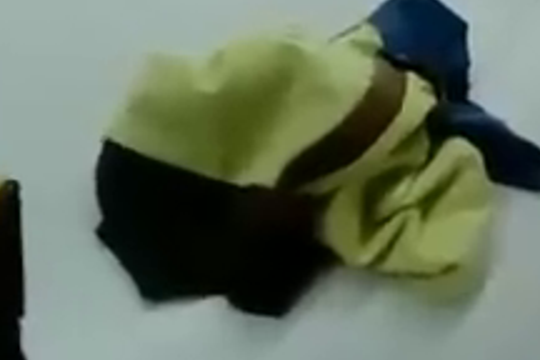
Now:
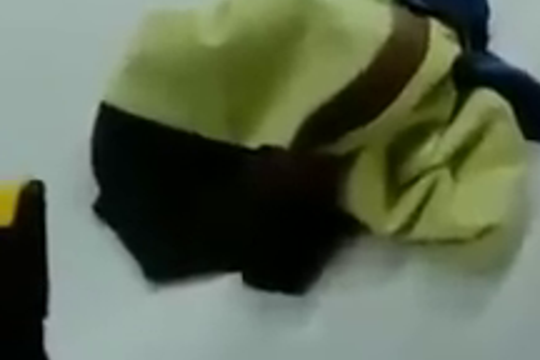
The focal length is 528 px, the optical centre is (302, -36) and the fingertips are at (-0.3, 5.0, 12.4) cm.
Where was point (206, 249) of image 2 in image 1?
[197, 275]
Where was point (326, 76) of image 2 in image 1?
[309, 122]
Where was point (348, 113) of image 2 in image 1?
[329, 157]
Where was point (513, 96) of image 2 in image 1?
[484, 144]
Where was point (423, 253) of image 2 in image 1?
[394, 284]
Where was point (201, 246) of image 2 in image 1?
[192, 271]
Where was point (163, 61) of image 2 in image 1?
[162, 103]
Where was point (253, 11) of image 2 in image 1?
[245, 61]
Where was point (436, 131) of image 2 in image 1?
[409, 175]
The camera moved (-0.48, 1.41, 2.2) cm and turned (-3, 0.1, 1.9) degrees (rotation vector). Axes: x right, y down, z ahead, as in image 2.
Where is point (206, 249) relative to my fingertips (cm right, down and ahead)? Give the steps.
Match in image 1: (197, 275)
Lens distortion: too large to triangulate
Estimated depth ≈ 20.2 cm
Right of the camera ≈ -4.2 cm
Down from the camera ≈ 12.3 cm
Offset = (right, down, depth) - fingertips = (-4.2, 12.3, 20.2) - (-0.3, 5.0, 12.4) = (-3.9, 7.3, 7.8) cm
Would closing now pinch that exact spot? no
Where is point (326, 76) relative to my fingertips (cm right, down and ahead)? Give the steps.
Match in image 1: (309, 122)
Lens distortion: too large to triangulate
Estimated depth ≈ 23.2 cm
Right of the camera = (x - centre x) * depth / focal length = (326 - 302) * 23.2 / 528 = 1.1 cm
Down from the camera = (y - centre y) * depth / focal length = (76 - (-36)) * 23.2 / 528 = 4.9 cm
Offset = (right, down, depth) - fingertips = (1.1, 4.9, 23.2) - (-0.3, 5.0, 12.4) = (1.4, -0.1, 10.8) cm
Would closing now pinch that exact spot? no
